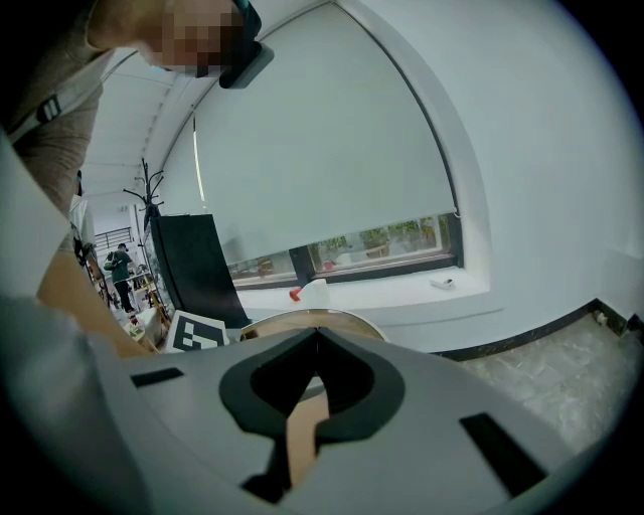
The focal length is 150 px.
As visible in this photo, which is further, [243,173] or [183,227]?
[243,173]

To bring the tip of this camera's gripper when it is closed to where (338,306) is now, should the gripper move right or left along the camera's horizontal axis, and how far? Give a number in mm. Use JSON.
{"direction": "right", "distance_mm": 81}

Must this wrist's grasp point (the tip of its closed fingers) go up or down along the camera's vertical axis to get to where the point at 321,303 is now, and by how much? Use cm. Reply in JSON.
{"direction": "down", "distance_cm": 18.0}

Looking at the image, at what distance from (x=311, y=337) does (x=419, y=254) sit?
0.933 metres

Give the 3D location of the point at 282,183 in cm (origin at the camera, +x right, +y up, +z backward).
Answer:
(-22.7, 41.5, -80.7)

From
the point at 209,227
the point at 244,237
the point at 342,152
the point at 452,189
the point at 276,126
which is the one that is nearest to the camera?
the point at 452,189

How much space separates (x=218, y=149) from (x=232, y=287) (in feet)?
3.581

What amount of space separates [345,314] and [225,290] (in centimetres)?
77.7

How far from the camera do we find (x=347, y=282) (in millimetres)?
902

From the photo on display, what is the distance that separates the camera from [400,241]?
2.930 feet

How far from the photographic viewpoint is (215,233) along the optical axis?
33.69 inches

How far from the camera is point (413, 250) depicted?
870 mm

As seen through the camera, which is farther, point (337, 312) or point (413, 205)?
point (413, 205)

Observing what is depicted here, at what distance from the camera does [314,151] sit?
27.13 inches

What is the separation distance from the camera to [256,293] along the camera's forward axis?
1.177 meters

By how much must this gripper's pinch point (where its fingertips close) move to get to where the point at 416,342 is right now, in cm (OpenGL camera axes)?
(40.6, -31.4, -43.3)

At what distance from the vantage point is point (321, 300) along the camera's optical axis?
74.4 centimetres

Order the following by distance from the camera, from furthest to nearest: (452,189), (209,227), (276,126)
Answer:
1. (209,227)
2. (276,126)
3. (452,189)

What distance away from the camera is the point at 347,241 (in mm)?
1023

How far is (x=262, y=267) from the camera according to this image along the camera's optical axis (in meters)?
1.450

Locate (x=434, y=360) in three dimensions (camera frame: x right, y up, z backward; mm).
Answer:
(54, -50, -55)

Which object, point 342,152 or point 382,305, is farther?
point 342,152

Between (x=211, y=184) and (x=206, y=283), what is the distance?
863 millimetres

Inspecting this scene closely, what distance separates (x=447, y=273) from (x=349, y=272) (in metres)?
0.528

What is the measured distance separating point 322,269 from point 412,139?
0.916 meters

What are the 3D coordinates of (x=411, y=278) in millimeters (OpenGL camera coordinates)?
(448, -110, -704)

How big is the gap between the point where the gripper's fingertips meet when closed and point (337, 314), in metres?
0.448
